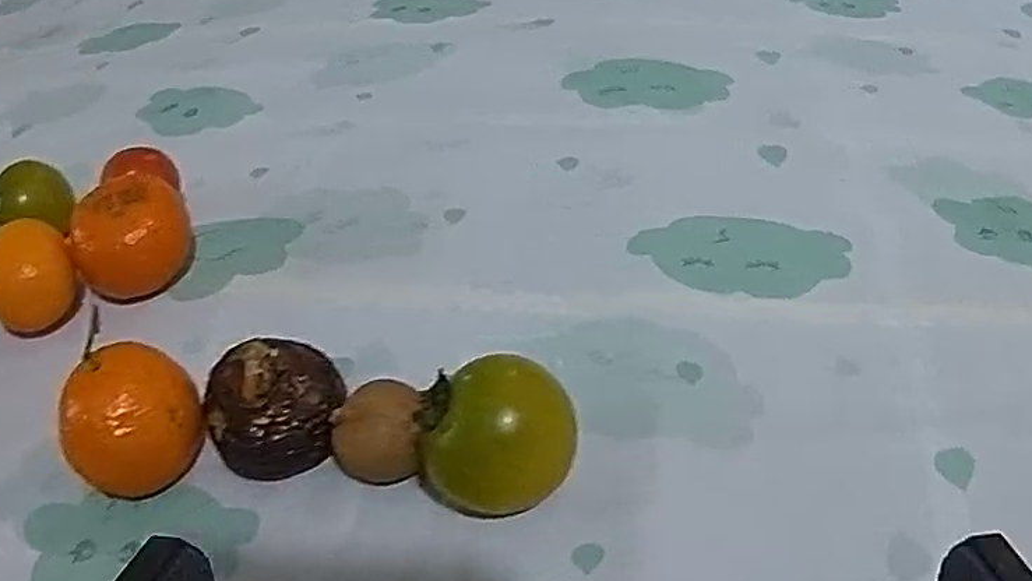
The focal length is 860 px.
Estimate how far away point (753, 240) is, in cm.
27.9
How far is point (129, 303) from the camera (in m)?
0.262
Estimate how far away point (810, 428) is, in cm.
21.7
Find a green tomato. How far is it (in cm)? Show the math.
Location: (493, 419)
Edge pixels: (498, 354), (498, 516)
Span in pixels = 516 - 354 = 162 px
Physical span ~ 3.6 cm
Depth = focal length * physical span / span in pixels = 860 * 3.6 / 162 = 19.1 cm
